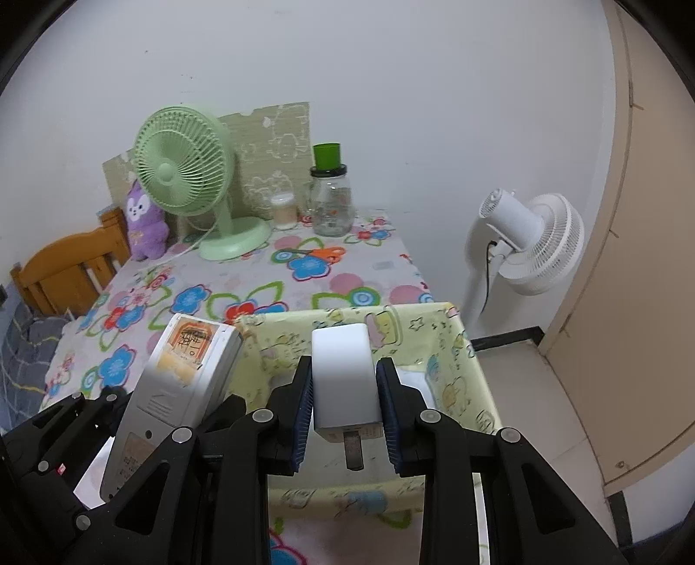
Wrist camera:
If the robot collected items in top-down order as shown in the photo, which of the green fan seen at 184,147 or the white fan seen at 537,252 would be collected earlier?
the green fan
If every pixel's x is replaced by image width minus x, does the white fan seen at 537,252 then sit to the right or left of the green fan seen at 184,147?
left
In a re-render with exponential distance fog, which would show weaker contrast, the white rectangular plastic block seen at 346,397 or the white fan seen at 537,252?
the white fan
Tearing strips off a print of this image starting at its bottom, which of the white rectangular plastic block seen at 346,397 or the white fan seen at 537,252 is torn away first?
the white rectangular plastic block
After a quarter turn clockwise of the image, which of the white rectangular plastic block seen at 346,397 or the green fan seen at 184,147 lies closer to the right edge?
the green fan
If you nudge a selection box from the green fan seen at 184,147 to the white fan seen at 537,252 on this image using arrow keys, do you press left or right?
right
